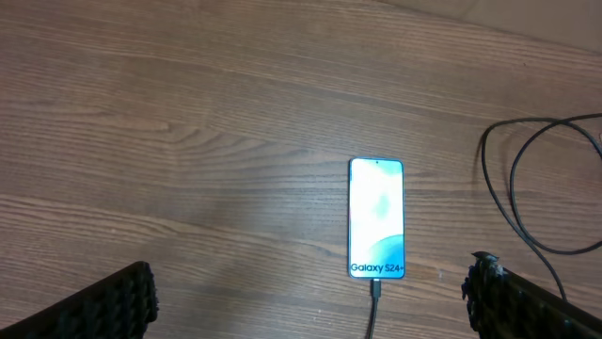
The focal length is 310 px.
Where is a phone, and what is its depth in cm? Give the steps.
Position in the image: (377, 240)
Opposite edges: (376, 158), (376, 278)
Size in the image = 278 - 158 = 120 px
Actual size: about 15.6 cm
Distance from the camera = focal length * actual size / size in the image = 310 * 15.6 / 120 = 40.3 cm
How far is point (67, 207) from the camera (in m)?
0.37
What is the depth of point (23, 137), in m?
0.37
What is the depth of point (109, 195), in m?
0.37
